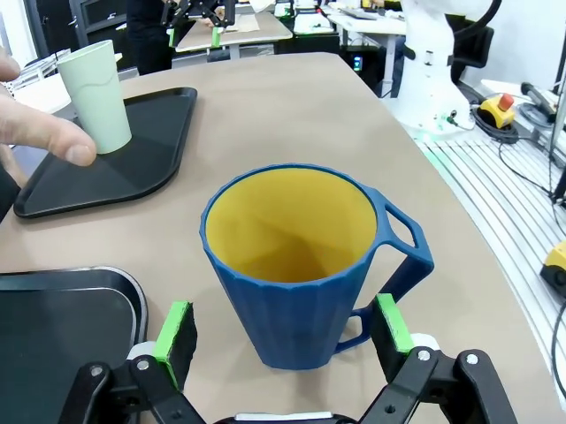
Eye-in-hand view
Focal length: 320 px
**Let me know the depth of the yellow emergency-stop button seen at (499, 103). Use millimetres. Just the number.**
686

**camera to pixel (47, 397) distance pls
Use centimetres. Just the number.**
16.8

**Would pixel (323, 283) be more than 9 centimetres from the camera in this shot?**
Yep.

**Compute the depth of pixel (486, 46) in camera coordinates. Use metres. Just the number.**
2.053

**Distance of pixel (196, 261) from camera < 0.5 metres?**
Yep.

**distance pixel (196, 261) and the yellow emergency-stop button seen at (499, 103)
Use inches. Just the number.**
33.5

